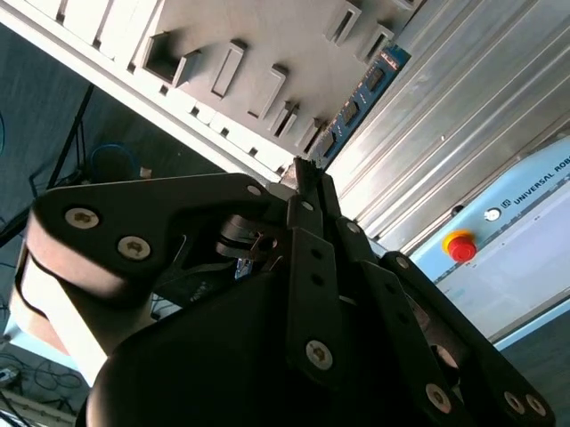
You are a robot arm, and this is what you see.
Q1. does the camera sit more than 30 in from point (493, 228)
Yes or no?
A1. no

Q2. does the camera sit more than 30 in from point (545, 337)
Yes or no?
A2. yes

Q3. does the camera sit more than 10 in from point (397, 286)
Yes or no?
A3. no

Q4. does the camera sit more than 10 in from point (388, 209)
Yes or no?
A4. yes

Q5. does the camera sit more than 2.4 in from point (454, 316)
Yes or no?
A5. yes

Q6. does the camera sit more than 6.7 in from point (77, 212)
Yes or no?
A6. no

